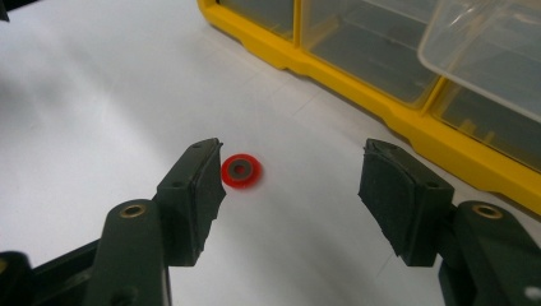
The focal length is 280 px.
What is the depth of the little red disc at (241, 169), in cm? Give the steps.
Physical span ≈ 2.6 cm
Opposite edges: (241, 154), (241, 188)
Span in the image = 188 − 154 = 34 px
Distance = focal length × physical span ÷ span in the image = 280 × 2.6 ÷ 34 = 21.4 cm
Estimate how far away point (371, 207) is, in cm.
10.6
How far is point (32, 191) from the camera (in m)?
0.205
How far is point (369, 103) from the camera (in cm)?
21.6
